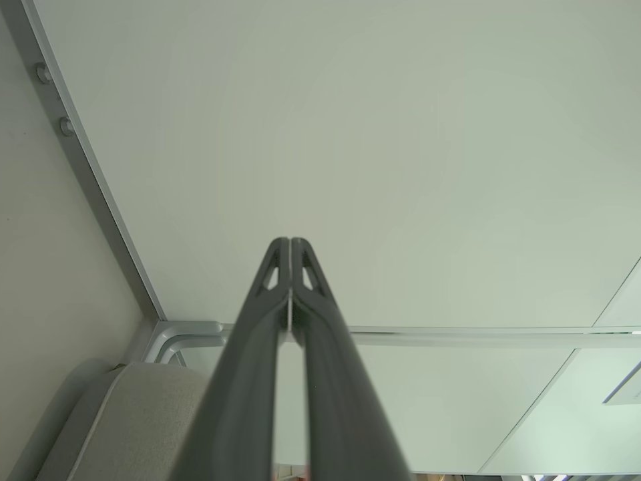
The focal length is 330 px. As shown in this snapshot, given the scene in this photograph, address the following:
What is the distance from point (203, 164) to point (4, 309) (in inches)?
16.35

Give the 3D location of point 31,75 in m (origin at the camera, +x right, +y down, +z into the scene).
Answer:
(-0.516, -0.298, 0.504)

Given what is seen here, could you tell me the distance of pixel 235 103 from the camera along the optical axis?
528 millimetres

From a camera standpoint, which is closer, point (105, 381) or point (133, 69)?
point (133, 69)

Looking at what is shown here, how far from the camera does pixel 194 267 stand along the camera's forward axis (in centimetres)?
76.4

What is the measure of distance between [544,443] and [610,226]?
1.04 metres

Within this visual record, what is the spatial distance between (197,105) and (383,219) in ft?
1.36

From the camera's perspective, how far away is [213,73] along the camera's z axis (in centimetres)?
49.7

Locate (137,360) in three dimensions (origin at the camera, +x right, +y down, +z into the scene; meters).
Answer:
(-0.513, 0.341, 0.875)

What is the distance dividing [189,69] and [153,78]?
6.5 cm

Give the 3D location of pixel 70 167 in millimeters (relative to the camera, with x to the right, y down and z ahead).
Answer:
(-515, -152, 608)

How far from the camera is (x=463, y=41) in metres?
0.48

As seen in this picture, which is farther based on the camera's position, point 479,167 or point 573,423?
point 573,423

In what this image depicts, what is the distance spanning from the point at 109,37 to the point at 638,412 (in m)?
1.79

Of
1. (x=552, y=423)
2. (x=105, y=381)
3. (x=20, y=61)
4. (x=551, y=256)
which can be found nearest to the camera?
(x=20, y=61)

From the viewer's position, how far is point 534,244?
28.13 inches

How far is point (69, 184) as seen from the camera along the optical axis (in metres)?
0.61

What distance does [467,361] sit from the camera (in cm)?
96.6

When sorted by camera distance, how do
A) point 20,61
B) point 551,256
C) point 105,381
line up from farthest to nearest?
point 551,256 → point 105,381 → point 20,61

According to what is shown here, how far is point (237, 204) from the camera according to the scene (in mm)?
655

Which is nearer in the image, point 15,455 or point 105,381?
point 15,455

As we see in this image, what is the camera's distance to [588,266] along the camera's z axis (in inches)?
29.82

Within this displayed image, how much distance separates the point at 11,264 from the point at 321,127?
575mm
